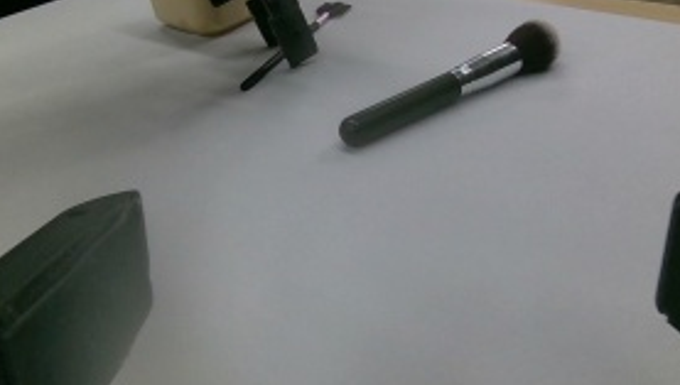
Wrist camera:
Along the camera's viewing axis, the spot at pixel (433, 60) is 36.9 centimeters out.
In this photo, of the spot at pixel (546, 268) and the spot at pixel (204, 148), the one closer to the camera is the spot at pixel (546, 268).
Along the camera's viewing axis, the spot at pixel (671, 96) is 30.5 centimeters out.
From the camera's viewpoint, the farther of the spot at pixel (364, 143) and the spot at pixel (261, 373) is the spot at pixel (364, 143).
